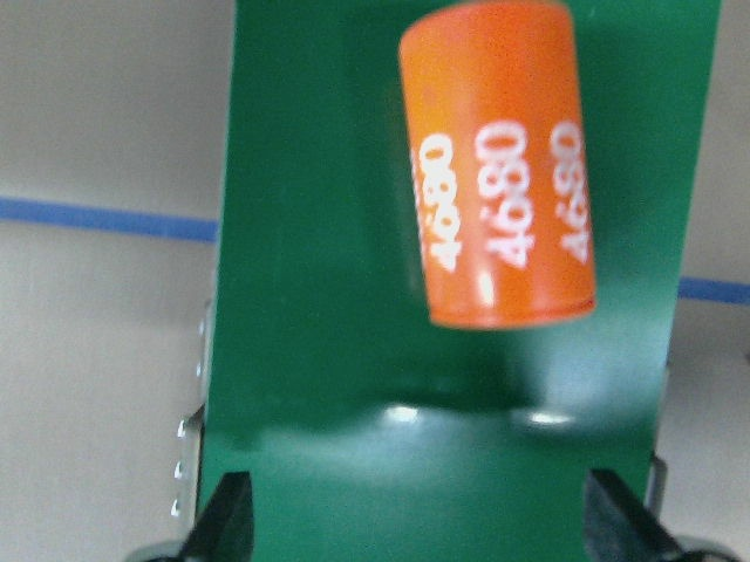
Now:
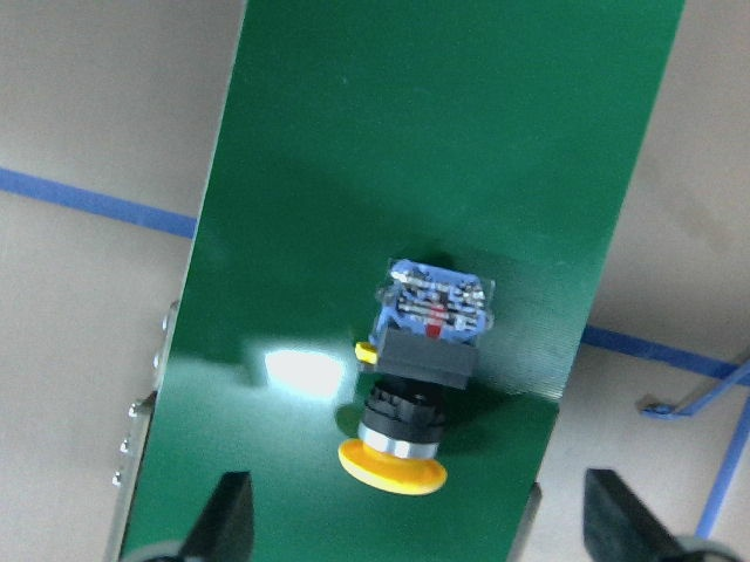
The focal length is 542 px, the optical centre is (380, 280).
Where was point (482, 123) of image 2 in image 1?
hidden
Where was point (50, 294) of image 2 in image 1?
[84, 324]
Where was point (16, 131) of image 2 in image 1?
[27, 157]
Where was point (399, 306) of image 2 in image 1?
moved
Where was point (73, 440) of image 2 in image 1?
[127, 478]
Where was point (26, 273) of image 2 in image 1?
[56, 305]
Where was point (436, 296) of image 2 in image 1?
moved
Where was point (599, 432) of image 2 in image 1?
[710, 399]
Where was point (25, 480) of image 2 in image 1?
[84, 527]
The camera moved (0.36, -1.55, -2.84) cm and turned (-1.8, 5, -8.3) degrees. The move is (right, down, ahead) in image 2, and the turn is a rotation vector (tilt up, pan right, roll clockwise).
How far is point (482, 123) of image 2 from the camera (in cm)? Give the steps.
Same point in image 1: hidden, so can't triangulate
Estimated depth ≈ 19.3 cm
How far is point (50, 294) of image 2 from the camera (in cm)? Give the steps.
Same point in image 1: (84, 324)
Lens distortion: small
With the camera's turn undone = (84, 324) rotated by (1.8, -5, 8.3) degrees = (18, 260)
Disparity in y = 260 - 294 = -34 px
Pixels from centre = 260 - 280 = -20 px
Depth = (focal length · move down - pixels from centre · move ahead) / disparity = (542 · (-1.55) - (-20) · (-2.84)) / (-34) = (-840.1 - 56.8) / (-34) = -896.9 / (-34) = 26.4 cm
